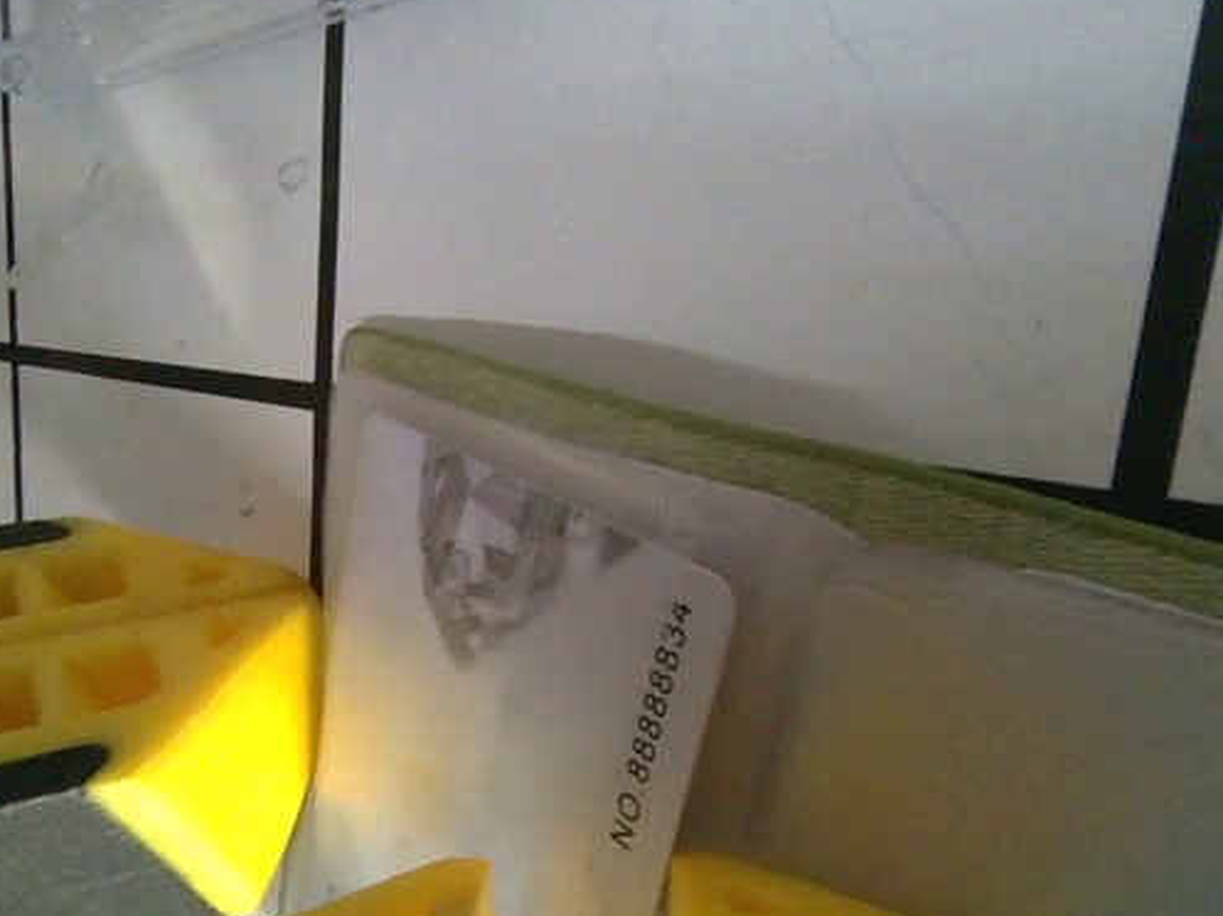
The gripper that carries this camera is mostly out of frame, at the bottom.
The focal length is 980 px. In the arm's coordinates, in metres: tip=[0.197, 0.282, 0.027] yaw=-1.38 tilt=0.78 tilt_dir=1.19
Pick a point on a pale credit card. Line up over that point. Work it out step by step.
Pale credit card: pixel (530, 653)
Spot straight below the gripper: (612, 885)
Offset right in the image ≈ -0.010 m
Offset up in the image ≈ 0.022 m
Image right, in the arm's axes = (cos(yaw), sin(yaw)) = (cos(-1.38), sin(-1.38)) = (0.190, -0.982)
Image up, in the arm's axes = (-sin(yaw), cos(yaw)) = (0.982, 0.190)
Move = offset right × image right + offset up × image up = -0.010 × (0.190, -0.982) + 0.022 × (0.982, 0.190) = (0.020, 0.014) m
Goal = tip + move = (0.197, 0.282) + (0.020, 0.014) = (0.217, 0.296) m
Length of the move = √(0.020² + 0.014²) = 0.024 m
Already lined up (within 0.02 m)? 0.024 ≥ 0.02, so no
